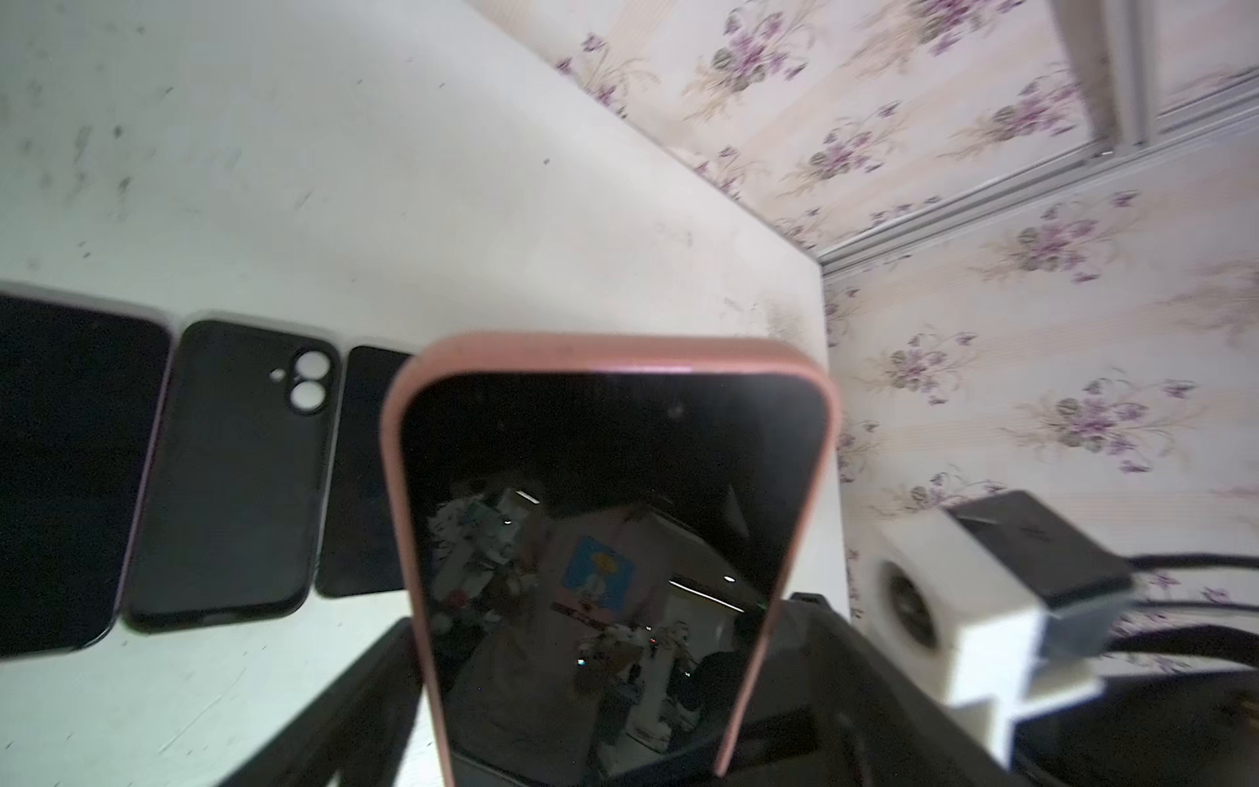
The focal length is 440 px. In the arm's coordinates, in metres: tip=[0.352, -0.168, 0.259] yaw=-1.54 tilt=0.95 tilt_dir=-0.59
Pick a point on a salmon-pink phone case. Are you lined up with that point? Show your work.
Salmon-pink phone case: pixel (522, 359)
Where the gripper would land if lowered straight down: (613, 642)
Error right in the image ≈ -0.039 m
Error up in the image ≈ 0.045 m
Image right, in the arm's axes = (cos(yaw), sin(yaw)) = (cos(-1.54), sin(-1.54)) = (0.031, -1.000)
Image up, in the arm's axes = (-sin(yaw), cos(yaw)) = (1.000, 0.031)
Move = error right * image right + error up * image up = -0.039 * (0.031, -1.000) + 0.045 * (1.000, 0.031) = (0.044, 0.040) m
New position = tip + move = (0.352, -0.168) + (0.044, 0.040) = (0.396, -0.128) m
Distance to move = sqrt(0.044^2 + 0.040^2) = 0.059 m
Lined up (within 0.02 m)? 0.059 >= 0.02, so no
